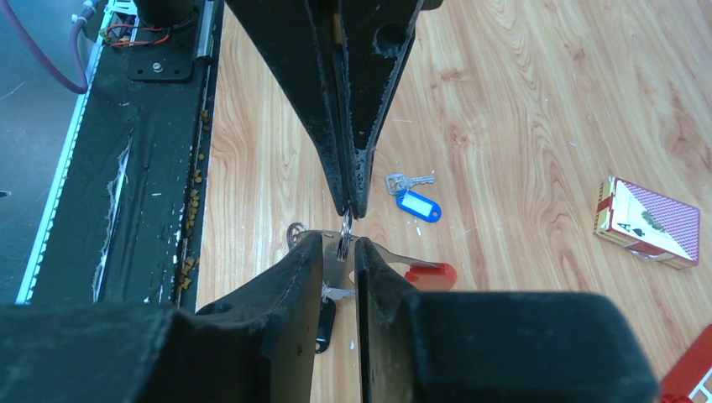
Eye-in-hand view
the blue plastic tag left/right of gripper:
Right.
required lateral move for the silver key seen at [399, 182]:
Right.
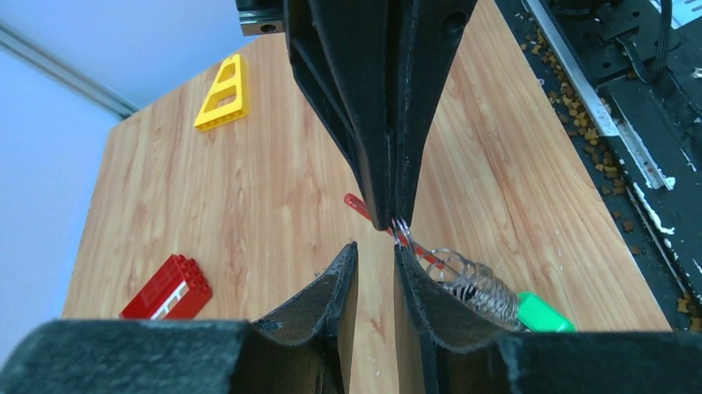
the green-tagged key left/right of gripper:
Right.
